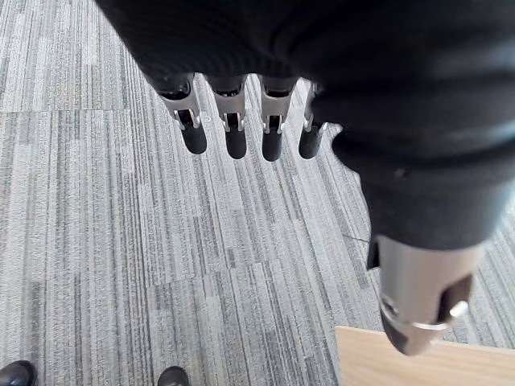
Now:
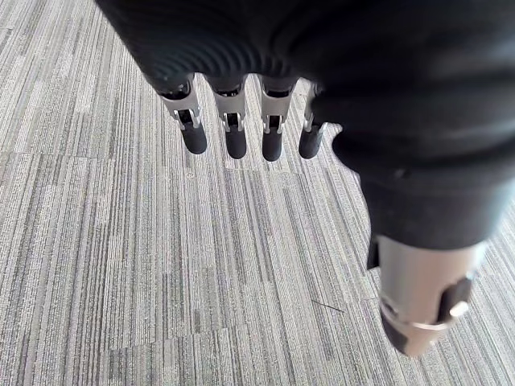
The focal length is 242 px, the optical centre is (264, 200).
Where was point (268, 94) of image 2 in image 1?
on the gripper
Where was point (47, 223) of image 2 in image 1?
[77, 176]
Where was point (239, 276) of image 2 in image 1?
[267, 215]
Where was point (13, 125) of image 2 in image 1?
[27, 85]
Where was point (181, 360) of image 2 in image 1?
[221, 292]
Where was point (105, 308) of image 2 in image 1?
[145, 249]
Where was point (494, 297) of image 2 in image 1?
out of view
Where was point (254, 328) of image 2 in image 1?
[287, 262]
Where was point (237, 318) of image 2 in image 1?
[269, 253]
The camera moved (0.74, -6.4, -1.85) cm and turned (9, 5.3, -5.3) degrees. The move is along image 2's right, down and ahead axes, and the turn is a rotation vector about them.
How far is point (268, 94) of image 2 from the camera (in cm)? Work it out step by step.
In image 1: it moves with the camera, so can't triangulate
Depth ~ 13.2 cm
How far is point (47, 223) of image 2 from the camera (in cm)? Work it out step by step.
In image 1: (77, 176)
Lens distortion: small
Without the rotation = (77, 176) rotated by (-9, -5.3, 5.3) degrees = (42, 194)
Parallax in y = 194 - 223 = -29 px
Pixels from centre = 194 - 200 = -6 px
Depth = (focal length * move down - pixels from centre * move ahead) / parallax = (242 * (-6.4) - (-6) * (-1.85)) / (-29) = (-1548.8 - 11.1) / (-29) = -1559.9 / (-29) = 53.8 cm
